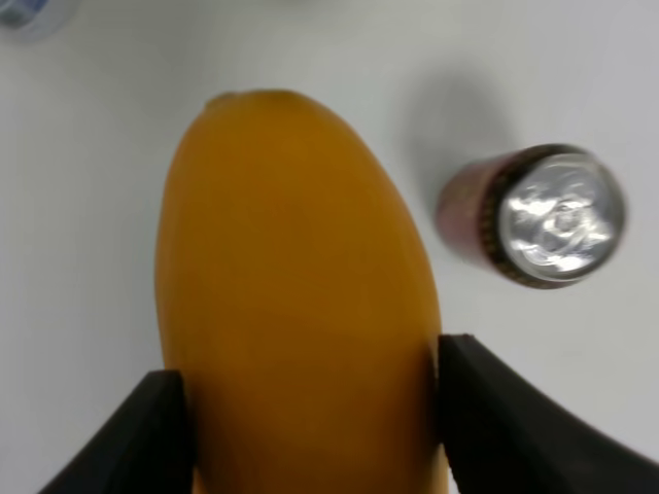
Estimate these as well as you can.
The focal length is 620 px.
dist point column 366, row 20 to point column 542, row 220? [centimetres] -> approximately 15.9 centimetres
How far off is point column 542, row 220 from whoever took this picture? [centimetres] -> approximately 26.6 centimetres
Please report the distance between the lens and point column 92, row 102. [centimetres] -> approximately 34.4 centimetres
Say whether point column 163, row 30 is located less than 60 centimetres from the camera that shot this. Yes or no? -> yes
